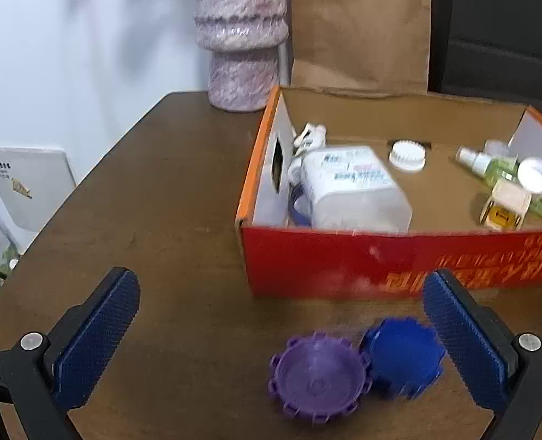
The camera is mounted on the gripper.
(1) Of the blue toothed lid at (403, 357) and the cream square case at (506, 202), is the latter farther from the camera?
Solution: Yep
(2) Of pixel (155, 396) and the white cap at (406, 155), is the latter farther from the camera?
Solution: Yep
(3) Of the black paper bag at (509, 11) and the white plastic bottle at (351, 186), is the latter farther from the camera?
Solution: Nope
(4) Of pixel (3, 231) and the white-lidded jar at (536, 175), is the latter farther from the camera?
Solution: Nope
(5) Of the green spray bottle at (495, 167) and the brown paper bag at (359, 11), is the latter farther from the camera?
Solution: Yep
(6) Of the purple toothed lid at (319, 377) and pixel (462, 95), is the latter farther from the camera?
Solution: Yep
